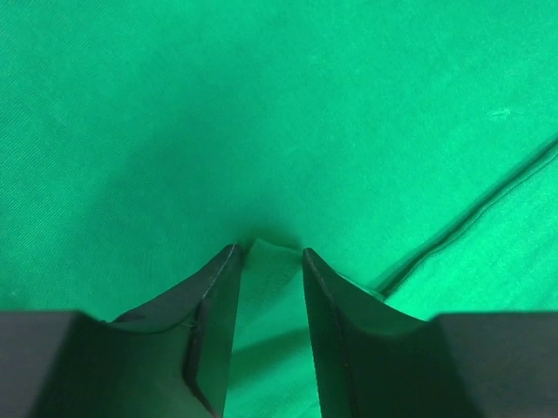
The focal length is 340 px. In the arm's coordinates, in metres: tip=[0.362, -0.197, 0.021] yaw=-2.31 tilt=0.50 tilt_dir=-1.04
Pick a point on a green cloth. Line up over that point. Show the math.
Green cloth: pixel (173, 131)
Where the gripper would land: (267, 248)
Gap right in the image ≈ -0.035 m
Gap up in the image ≈ 0.053 m
Image right, in the arm's axes = (cos(yaw), sin(yaw)) = (cos(-2.31), sin(-2.31)) = (-0.674, -0.739)
Image up, in the arm's axes = (-sin(yaw), cos(yaw)) = (0.739, -0.674)
Move = gap right × image right + gap up × image up = -0.035 × (-0.674, -0.739) + 0.053 × (0.739, -0.674) = (0.063, -0.010) m
Target = tip + move = (0.362, -0.197) + (0.063, -0.010) = (0.425, -0.207) m
Distance to move = √(0.063² + (-0.010)²) = 0.064 m
Lined up before moving (within 0.02 m)? 0.064 ≥ 0.02, so no
